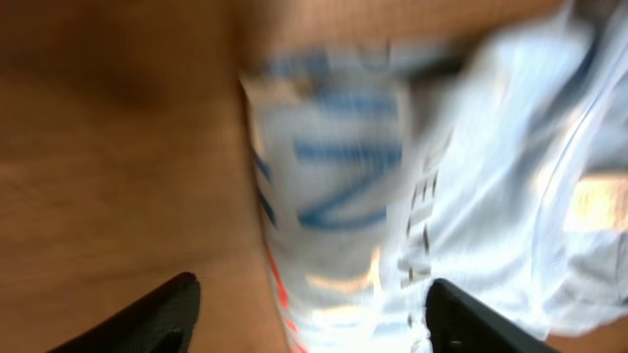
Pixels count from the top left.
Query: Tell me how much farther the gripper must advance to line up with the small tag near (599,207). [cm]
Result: 5.6
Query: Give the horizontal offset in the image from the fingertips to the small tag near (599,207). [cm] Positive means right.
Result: +13.4
